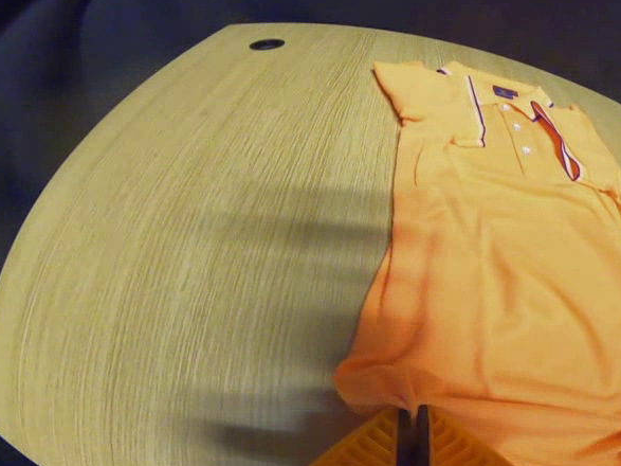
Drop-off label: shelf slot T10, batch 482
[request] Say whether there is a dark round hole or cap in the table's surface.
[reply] Yes, there is a dark round one near the table's far edge.
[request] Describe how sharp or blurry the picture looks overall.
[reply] Slightly soft and grainy.
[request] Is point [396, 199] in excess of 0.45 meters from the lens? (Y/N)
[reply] N
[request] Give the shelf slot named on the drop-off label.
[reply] Slot T10
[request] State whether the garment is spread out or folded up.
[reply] It is spread out on the table.
